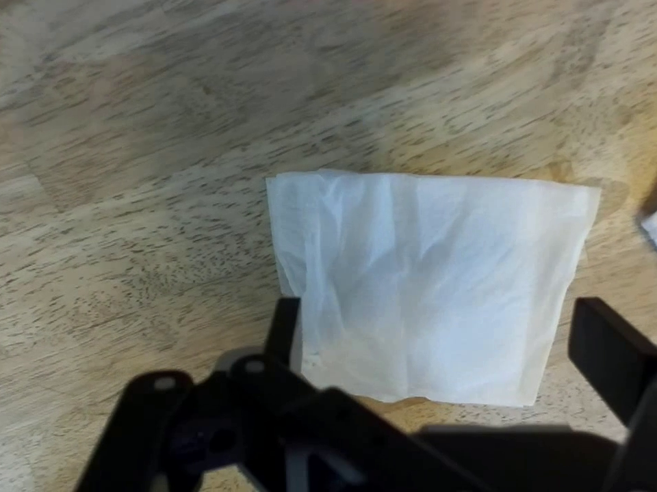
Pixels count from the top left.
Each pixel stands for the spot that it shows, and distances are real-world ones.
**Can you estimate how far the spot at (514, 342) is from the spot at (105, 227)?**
9.6 inches

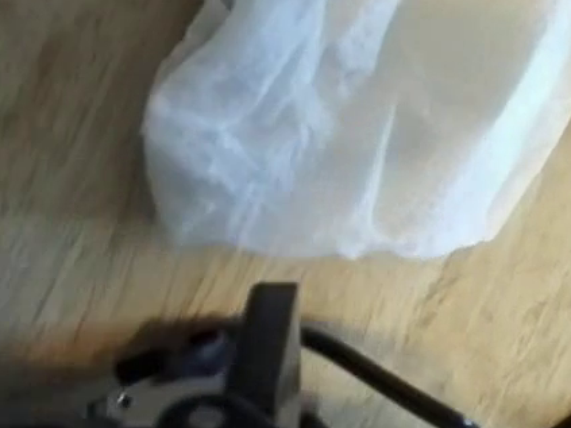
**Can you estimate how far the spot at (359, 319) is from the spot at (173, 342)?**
2.9 inches

